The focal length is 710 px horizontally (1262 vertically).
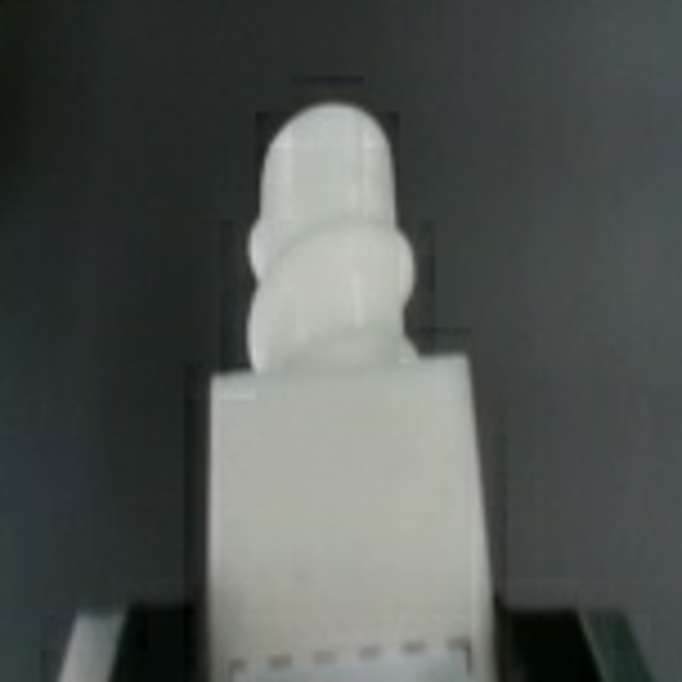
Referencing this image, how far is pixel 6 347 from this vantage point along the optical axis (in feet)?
0.512

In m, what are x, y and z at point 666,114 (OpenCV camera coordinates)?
(0.077, -0.030, 0.173)

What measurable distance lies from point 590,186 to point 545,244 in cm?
1.3

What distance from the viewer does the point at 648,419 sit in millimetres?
170

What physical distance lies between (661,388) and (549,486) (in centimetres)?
3.0

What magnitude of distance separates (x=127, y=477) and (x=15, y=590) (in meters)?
0.028

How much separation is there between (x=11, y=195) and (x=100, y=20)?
0.030 metres

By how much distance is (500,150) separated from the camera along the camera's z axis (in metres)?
0.168

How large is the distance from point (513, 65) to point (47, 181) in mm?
109

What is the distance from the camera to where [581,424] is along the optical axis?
0.168 meters

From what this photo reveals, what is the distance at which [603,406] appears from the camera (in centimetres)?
16.8

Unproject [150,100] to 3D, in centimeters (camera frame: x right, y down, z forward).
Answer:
(-4.4, -3.1, 16.0)

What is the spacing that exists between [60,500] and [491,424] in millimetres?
98

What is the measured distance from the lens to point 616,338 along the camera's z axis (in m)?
0.169

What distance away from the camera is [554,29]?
0.170m

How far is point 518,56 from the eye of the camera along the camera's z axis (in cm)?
16.9

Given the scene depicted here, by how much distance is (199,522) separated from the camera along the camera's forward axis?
15.9 cm

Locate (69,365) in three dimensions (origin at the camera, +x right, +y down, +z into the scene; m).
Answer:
(-0.061, 0.003, 0.157)
